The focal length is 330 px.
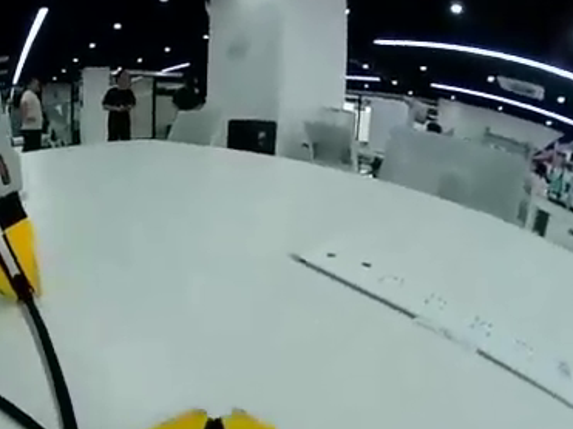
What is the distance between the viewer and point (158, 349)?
0.495 feet

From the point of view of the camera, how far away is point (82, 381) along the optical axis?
0.379 feet

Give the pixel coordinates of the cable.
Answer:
(53, 368)

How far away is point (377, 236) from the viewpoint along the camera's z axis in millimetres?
384

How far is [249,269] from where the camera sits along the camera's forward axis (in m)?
0.261

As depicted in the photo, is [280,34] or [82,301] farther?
[280,34]

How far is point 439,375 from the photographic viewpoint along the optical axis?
15.8 centimetres

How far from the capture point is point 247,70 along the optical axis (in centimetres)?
288.6

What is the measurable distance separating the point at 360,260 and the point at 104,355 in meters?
0.234

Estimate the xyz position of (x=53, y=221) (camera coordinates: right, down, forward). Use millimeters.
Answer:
(-277, 0, 320)

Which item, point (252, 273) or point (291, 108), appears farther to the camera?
point (291, 108)

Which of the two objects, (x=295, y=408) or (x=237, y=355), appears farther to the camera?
(x=237, y=355)

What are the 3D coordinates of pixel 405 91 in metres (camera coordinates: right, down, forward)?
(2.403, -2.403, 5.767)

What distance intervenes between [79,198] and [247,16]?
3.008 metres

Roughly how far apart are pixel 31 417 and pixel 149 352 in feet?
0.236

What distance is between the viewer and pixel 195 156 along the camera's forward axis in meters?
0.983

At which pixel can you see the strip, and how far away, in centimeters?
(439, 321), 21.4 centimeters

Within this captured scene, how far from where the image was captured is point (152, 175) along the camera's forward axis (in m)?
0.635

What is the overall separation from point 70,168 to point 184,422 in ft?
2.729
